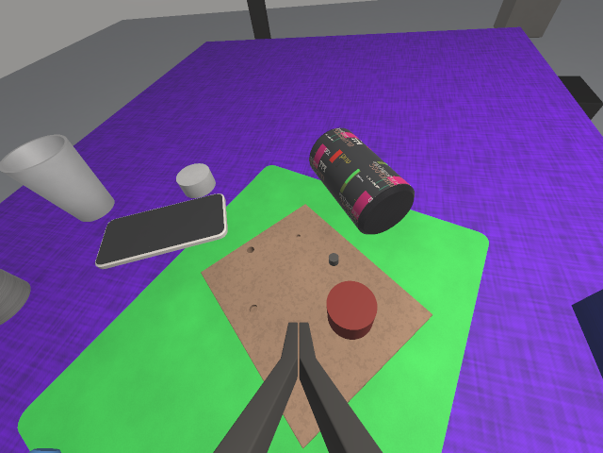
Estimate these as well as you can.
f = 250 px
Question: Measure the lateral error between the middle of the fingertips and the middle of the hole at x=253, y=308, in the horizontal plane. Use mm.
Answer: Approximately 66 mm.

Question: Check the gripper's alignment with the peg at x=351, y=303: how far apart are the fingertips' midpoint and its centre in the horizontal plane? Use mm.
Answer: Approximately 48 mm.

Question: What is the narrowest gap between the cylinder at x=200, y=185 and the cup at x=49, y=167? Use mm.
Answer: Approximately 97 mm.

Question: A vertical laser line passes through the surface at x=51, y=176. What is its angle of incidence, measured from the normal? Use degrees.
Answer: Approximately 84 degrees.

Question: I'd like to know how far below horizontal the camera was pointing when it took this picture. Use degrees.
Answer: Approximately 52 degrees.

